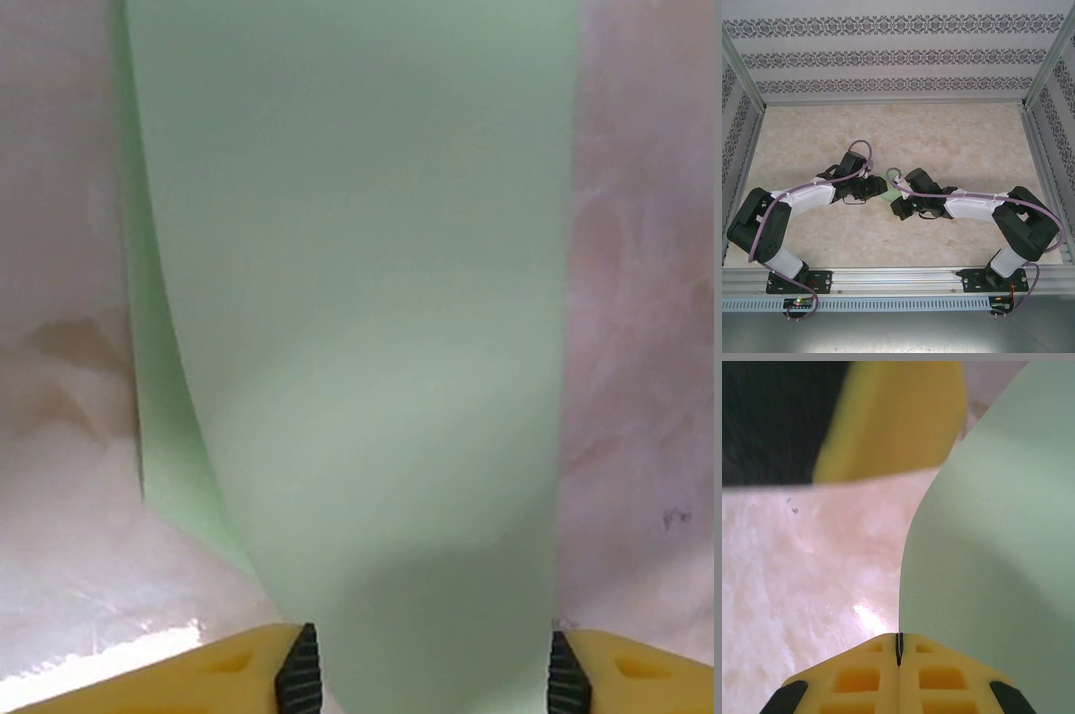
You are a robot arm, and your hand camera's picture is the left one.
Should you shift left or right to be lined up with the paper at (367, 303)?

left

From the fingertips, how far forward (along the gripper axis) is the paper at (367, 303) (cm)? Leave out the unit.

7.0

